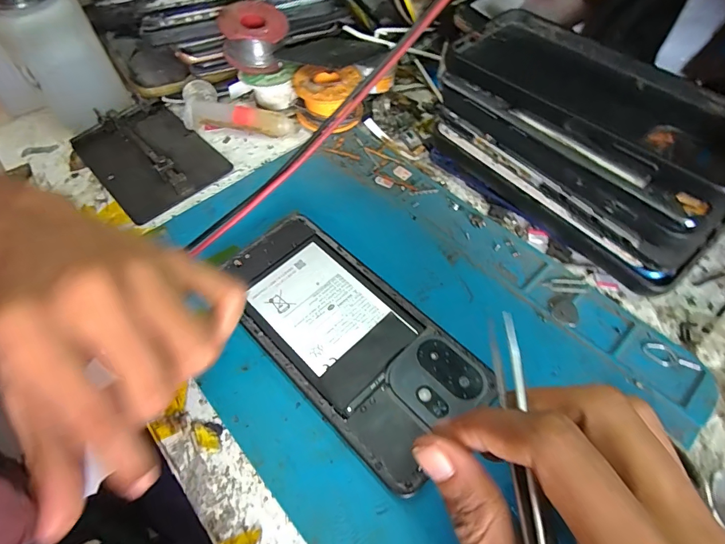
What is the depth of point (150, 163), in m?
0.295
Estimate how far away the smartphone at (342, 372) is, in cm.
21.3
